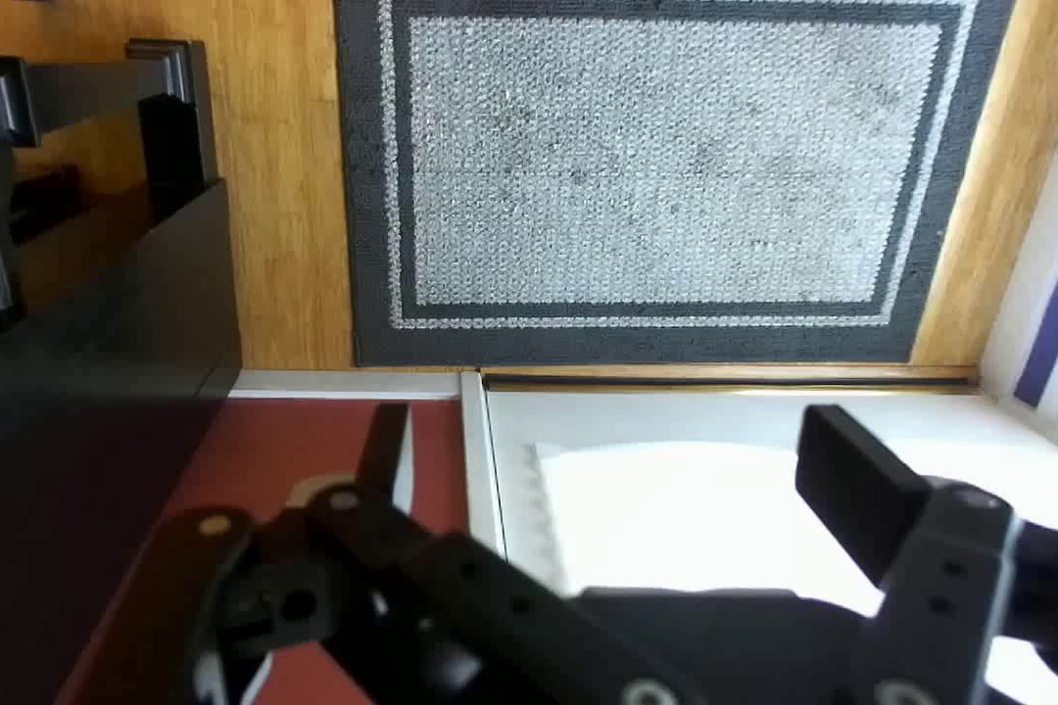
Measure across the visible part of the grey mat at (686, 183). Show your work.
Real size ≈ 107.6 cm
Opposite edges: (346, 183), (960, 183)
Size in pixels = 960 − 346 = 614 px
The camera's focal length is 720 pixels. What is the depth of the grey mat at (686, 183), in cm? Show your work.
Depth = focal length × real size / size in pixels = 720 × 107.6 / 614 = 126.2 cm
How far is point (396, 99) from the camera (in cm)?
119.2
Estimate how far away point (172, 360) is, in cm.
102.3
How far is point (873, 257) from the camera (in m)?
1.32
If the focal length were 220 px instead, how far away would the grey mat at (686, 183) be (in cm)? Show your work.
Depth = focal length × real size / size in pixels = 220 × 107.6 / 614 = 38.6 cm
